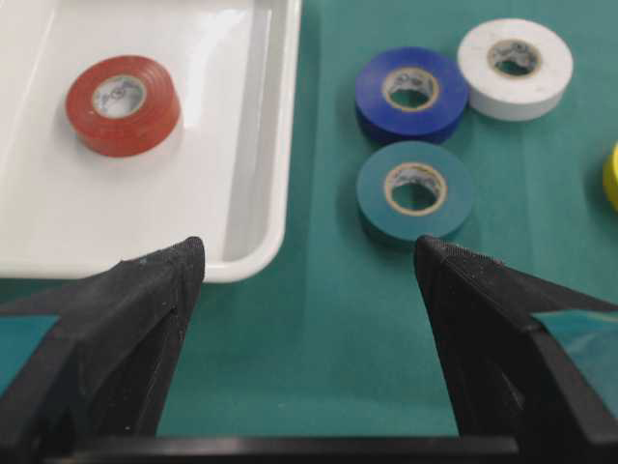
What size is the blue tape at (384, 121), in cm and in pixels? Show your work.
Real span ≈ 7.4 cm
Edge pixels: (355, 96), (467, 94)
Apparent span = √((467 − 355)² + (96 − 94)²) = 112 px
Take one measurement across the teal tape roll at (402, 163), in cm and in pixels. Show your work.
Real span ≈ 7.2 cm
Edge pixels: (359, 208), (468, 174)
Apparent span = √((468 − 359)² + (208 − 174)²) = 114 px
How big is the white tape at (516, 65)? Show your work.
Real span ≈ 7.4 cm
Edge pixels: (461, 69), (572, 69)
Apparent span = 572 − 461 = 111 px
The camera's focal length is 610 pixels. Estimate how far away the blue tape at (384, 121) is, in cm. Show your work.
Distance = focal length × real span ÷ apparent span = 610 × 7.4 ÷ 112 = 40.3 cm
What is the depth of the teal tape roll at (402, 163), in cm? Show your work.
Distance = focal length × real span ÷ apparent span = 610 × 7.2 ÷ 114 = 38.5 cm
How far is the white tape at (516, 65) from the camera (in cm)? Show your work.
Distance = focal length × real span ÷ apparent span = 610 × 7.4 ÷ 111 = 40.7 cm
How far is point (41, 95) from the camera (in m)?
0.450
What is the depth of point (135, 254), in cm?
38.6
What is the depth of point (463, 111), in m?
0.406
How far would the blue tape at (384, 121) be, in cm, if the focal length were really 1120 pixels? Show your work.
Distance = focal length × real span ÷ apparent span = 1120 × 7.4 ÷ 112 = 74.0 cm
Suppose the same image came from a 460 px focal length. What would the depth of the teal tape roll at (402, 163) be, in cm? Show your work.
Distance = focal length × real span ÷ apparent span = 460 × 7.2 ÷ 114 = 29.1 cm
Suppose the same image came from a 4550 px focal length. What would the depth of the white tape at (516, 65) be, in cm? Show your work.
Distance = focal length × real span ÷ apparent span = 4550 × 7.4 ÷ 111 = 303.3 cm
